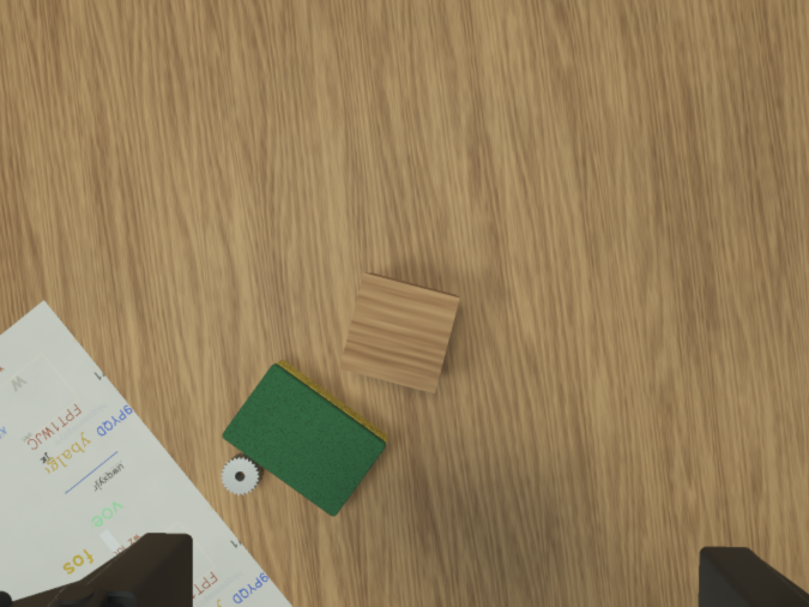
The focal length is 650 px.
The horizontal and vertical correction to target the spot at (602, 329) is ten centimetres right and two centimetres up.
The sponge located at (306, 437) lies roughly thirty-one centimetres from the fingertips.
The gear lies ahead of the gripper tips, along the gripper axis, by thirty centimetres.
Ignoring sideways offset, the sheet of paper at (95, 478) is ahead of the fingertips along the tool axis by thirty-one centimetres.
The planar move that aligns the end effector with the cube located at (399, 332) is three centimetres left and two centimetres up.
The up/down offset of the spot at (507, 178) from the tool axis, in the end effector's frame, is twelve centimetres up.
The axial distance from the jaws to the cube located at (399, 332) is twenty-six centimetres.
